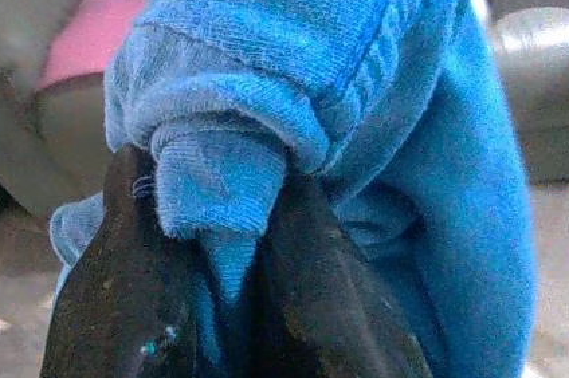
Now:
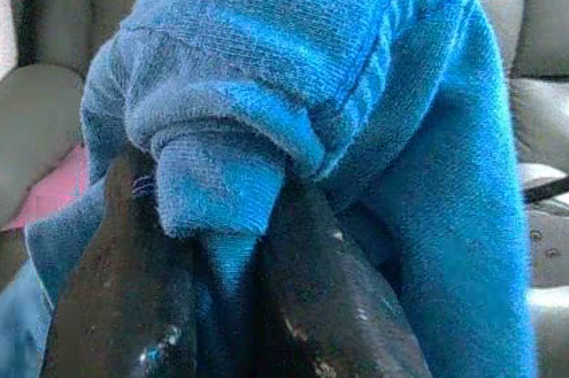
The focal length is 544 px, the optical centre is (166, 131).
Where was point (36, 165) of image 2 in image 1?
[49, 23]
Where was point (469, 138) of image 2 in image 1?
moved
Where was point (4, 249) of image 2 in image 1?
[43, 110]
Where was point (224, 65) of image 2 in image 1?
moved
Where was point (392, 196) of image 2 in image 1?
on the gripper
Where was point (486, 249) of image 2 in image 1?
moved
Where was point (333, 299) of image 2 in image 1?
on the gripper
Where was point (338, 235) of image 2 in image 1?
on the gripper
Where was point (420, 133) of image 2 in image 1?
on the gripper
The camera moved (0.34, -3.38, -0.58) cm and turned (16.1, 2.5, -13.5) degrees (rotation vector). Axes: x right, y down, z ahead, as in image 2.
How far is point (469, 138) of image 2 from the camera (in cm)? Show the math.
Match in image 1: it moved, so can't triangulate
Depth by eye ≈ 8.5 cm
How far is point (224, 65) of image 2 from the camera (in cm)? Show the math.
Match in image 1: it moved, so can't triangulate
Depth by eye ≈ 7.1 cm
